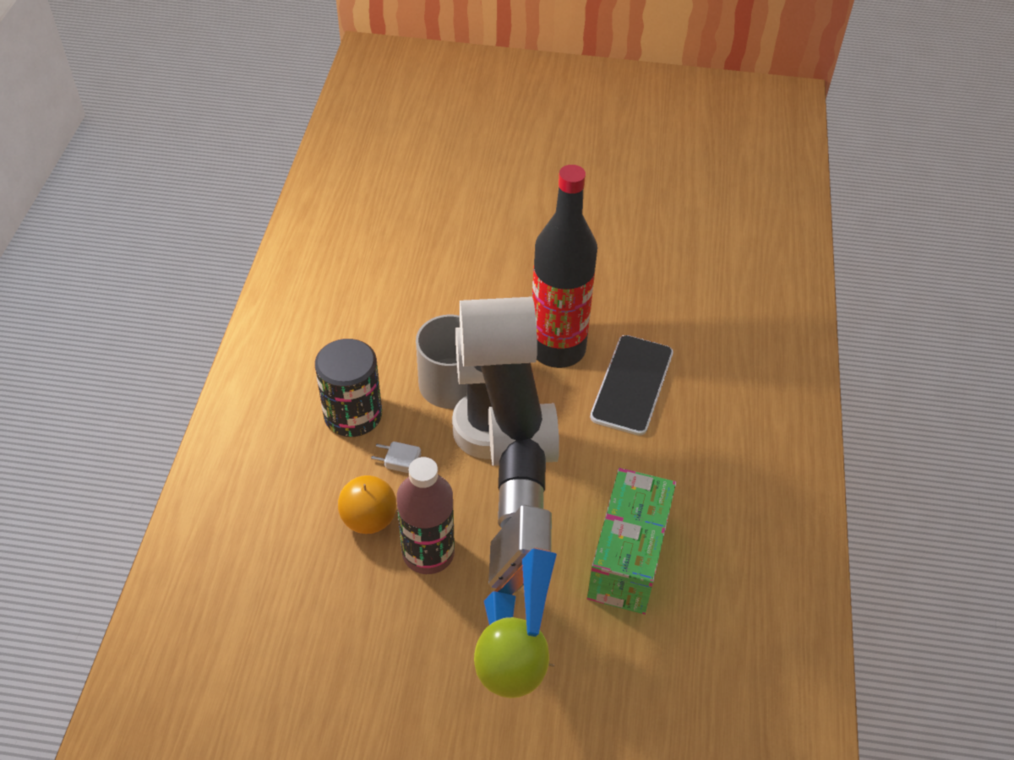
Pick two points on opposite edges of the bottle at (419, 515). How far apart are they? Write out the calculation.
Real span ~ 5.9 cm
Edge pixels: (398, 517), (453, 513)
Apparent span = sqrt((453 - 398)**2 + (517 - 513)**2) = 55 px
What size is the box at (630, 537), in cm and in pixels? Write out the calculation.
Real span ~ 15.1 cm
Edge pixels: (614, 605), (646, 475)
Apparent span = sqrt((646 - 614)**2 + (605 - 475)**2) = 134 px
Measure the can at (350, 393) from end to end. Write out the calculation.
Real span ~ 12.4 cm
Edge pixels: (342, 338), (356, 435)
Apparent span = sqrt((356 - 342)**2 + (435 - 338)**2) = 98 px
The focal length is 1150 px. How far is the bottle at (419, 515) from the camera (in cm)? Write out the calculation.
Distance = focal length * real span / apparent span = 1150 * 5.9 / 55 = 123.4 cm
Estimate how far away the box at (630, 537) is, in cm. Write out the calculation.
Distance = focal length * real span / apparent span = 1150 * 15.1 / 134 = 129.6 cm
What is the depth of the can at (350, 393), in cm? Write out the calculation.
Distance = focal length * real span / apparent span = 1150 * 12.4 / 98 = 145.5 cm
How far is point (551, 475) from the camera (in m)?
1.405
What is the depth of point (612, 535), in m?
1.264
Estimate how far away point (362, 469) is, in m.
1.404
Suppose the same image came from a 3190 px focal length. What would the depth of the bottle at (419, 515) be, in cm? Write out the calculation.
Distance = focal length * real span / apparent span = 3190 * 5.9 / 55 = 342.2 cm
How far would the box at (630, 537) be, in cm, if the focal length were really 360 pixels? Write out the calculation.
Distance = focal length * real span / apparent span = 360 * 15.1 / 134 = 40.6 cm
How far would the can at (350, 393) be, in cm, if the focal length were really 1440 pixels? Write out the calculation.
Distance = focal length * real span / apparent span = 1440 * 12.4 / 98 = 182.2 cm
